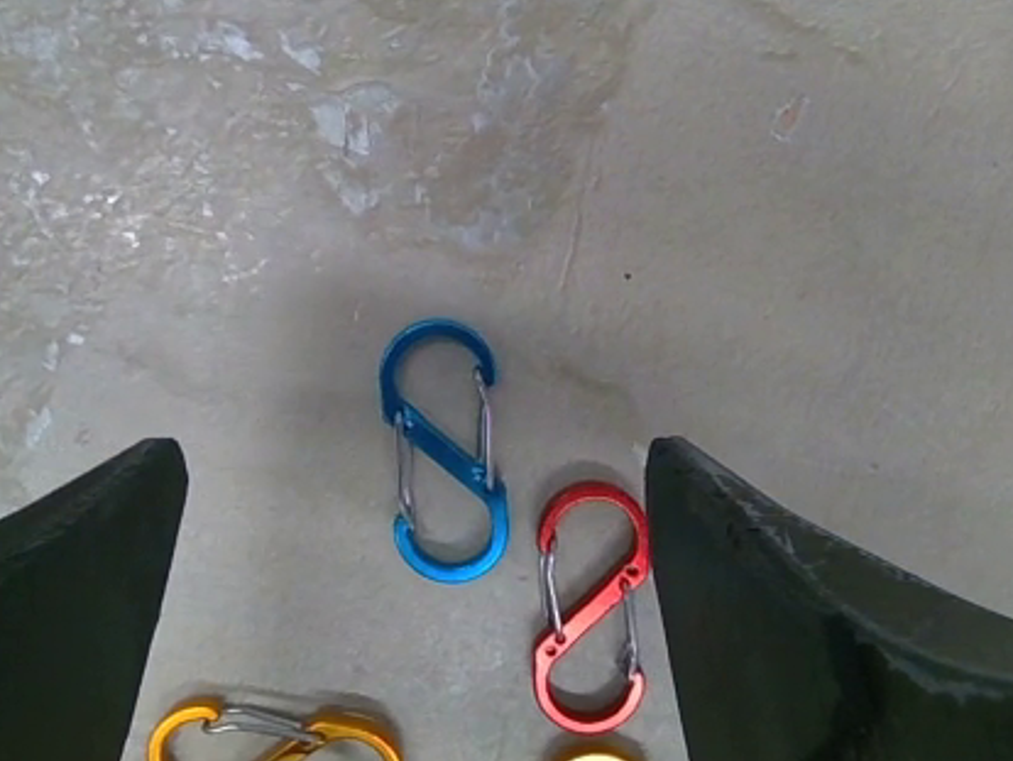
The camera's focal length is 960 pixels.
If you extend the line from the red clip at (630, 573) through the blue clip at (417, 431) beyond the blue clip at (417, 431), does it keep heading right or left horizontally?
left
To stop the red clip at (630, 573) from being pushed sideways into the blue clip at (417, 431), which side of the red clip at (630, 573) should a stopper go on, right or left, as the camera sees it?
left
